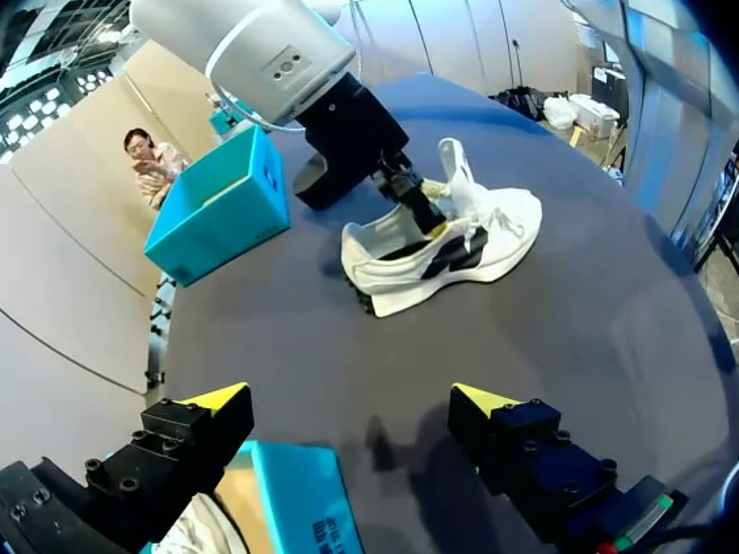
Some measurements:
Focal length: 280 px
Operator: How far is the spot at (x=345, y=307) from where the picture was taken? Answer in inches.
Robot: Close to 15.3 in.
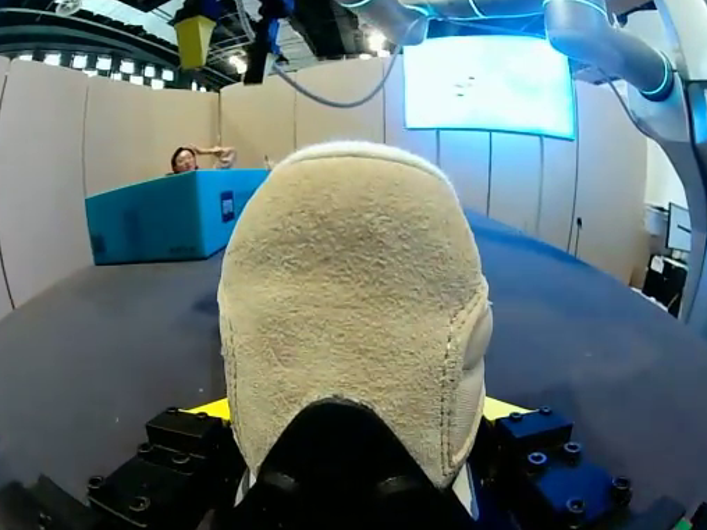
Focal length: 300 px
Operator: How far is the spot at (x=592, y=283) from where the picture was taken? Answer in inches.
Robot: Close to 12.2 in.
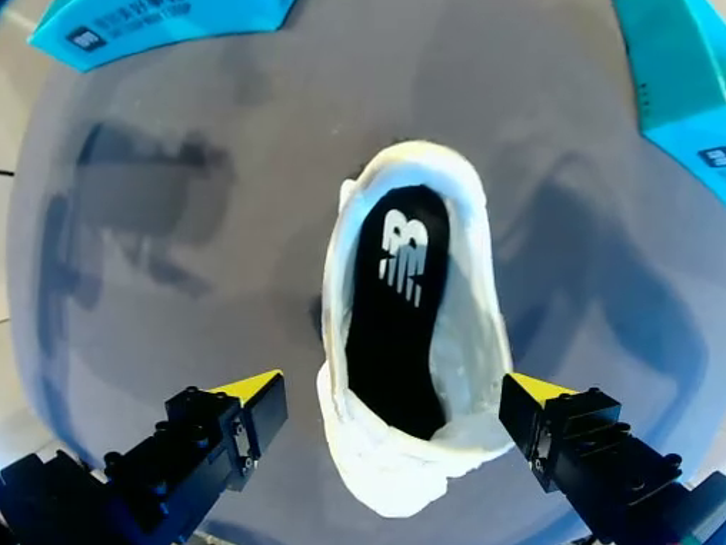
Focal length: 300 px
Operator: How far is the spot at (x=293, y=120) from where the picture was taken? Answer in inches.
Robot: Close to 8.7 in.
